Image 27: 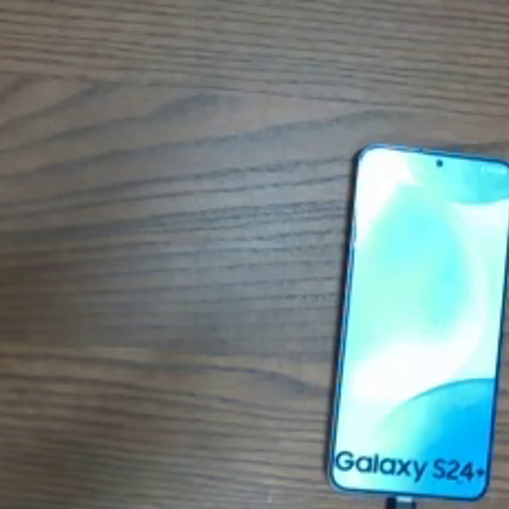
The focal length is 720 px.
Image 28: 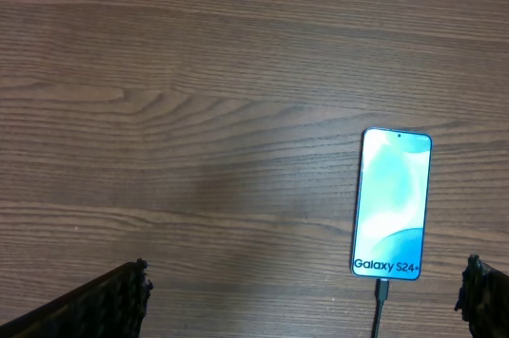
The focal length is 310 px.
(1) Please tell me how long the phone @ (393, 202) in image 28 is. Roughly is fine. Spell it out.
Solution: One hundred fifty-six millimetres.
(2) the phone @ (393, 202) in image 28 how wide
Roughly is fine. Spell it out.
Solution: Seventy-four millimetres.
